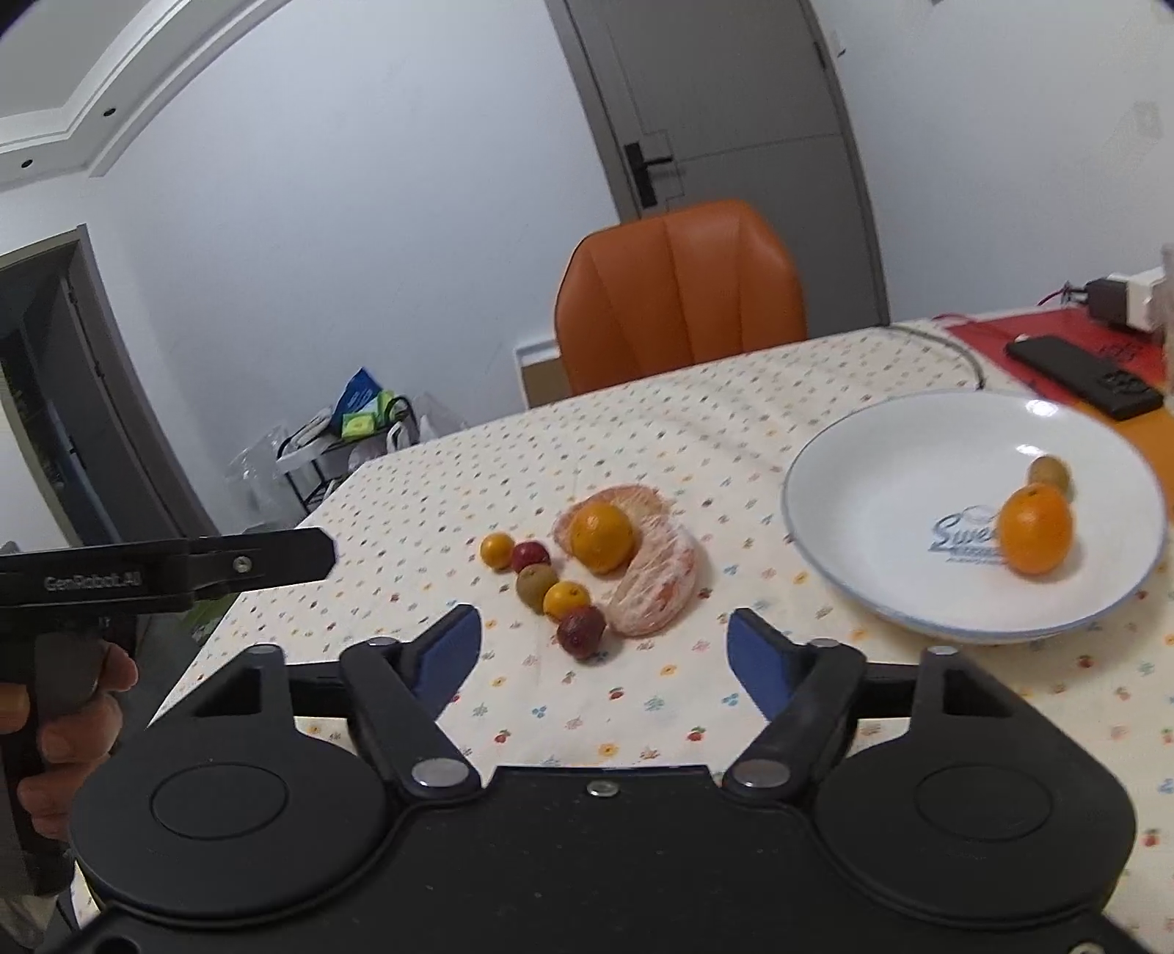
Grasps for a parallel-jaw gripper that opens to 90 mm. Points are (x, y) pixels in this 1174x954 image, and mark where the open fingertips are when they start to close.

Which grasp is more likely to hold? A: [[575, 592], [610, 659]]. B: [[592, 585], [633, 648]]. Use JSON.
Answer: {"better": "A", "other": "slips"}

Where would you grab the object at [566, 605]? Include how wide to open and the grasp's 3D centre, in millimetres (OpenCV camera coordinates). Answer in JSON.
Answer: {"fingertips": [[554, 681], [602, 583]], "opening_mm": 70, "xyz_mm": [-12, 73, 272]}

